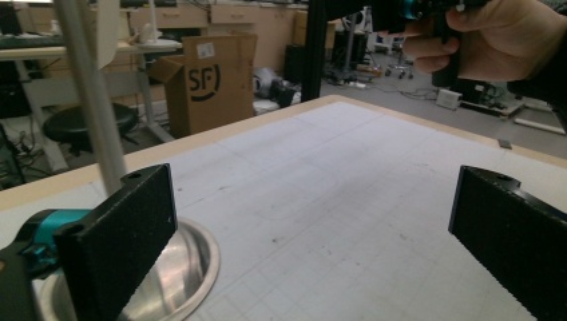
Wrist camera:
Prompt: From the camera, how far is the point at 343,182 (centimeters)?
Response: 42.6 centimeters

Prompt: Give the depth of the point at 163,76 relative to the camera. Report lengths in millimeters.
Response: 1668 millimeters

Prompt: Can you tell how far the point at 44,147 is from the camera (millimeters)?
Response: 1501 millimeters

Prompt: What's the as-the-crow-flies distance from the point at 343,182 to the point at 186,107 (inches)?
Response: 57.4 inches

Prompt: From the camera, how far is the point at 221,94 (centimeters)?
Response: 181.9 centimeters

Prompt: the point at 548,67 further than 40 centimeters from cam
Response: no

